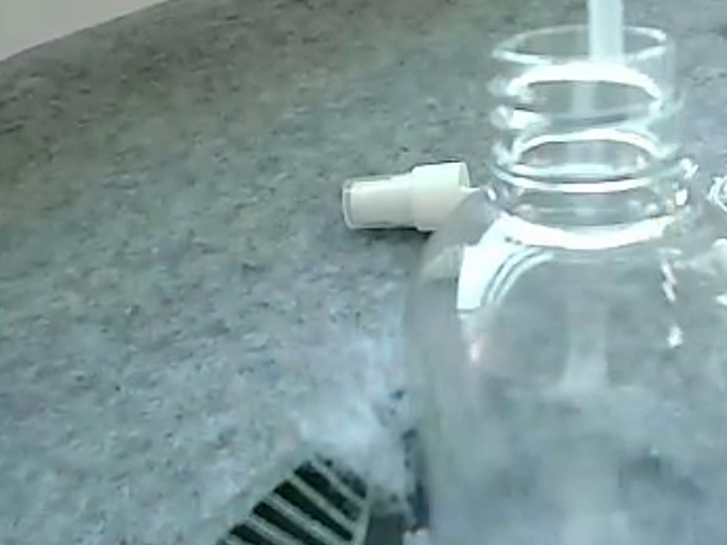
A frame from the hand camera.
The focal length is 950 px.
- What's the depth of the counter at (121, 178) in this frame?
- around 376 mm
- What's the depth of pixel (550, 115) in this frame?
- around 103 mm
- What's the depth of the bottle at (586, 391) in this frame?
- around 102 mm
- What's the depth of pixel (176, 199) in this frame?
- around 360 mm
